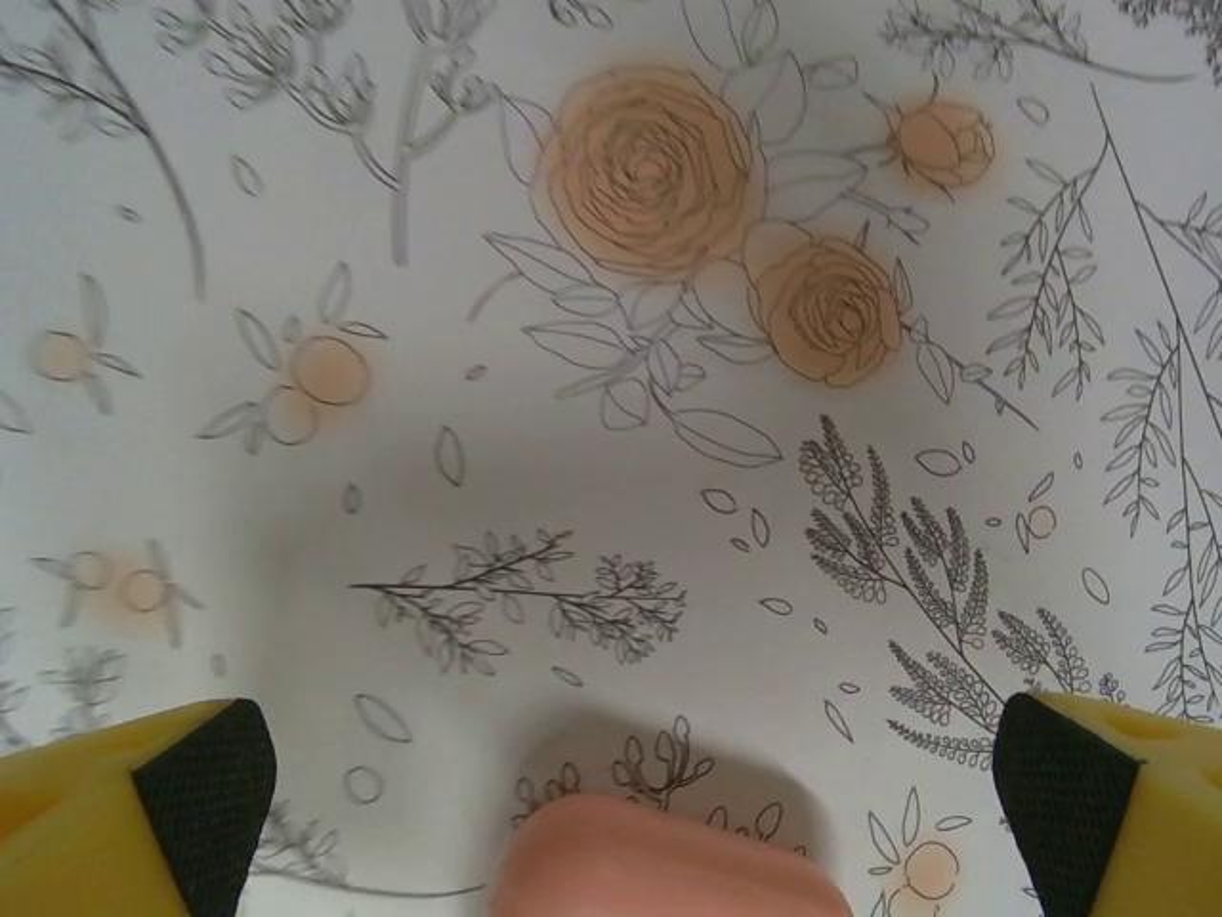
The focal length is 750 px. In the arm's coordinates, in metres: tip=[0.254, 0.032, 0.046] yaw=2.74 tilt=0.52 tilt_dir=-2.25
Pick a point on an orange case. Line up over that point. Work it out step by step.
Orange case: at (669, 864)
Spot straight below the gripper: (597, 668)
Gap right in the picture: about 0.009 m
Gap up in the picture: about -0.029 m
Picture right, in the arm's axes = (cos(yaw), sin(yaw)) = (cos(2.74), sin(2.74)) = (-0.920, 0.391)
Picture up, in the arm's axes = (-sin(yaw), cos(yaw)) = (-0.391, -0.920)
Move = gap right * picture right + gap up * picture up = 0.009 * (-0.920, 0.391) + (-0.029) * (-0.391, -0.920) = (0.003, 0.030) m
Target = tip + move = (0.254, 0.032) + (0.003, 0.030) = (0.257, 0.062) m
Length of the move = sqrt(0.003^2 + 0.030^2) = 0.030 m
Lined up to begin with (within 0.02 m)? 0.030 >= 0.02, so no
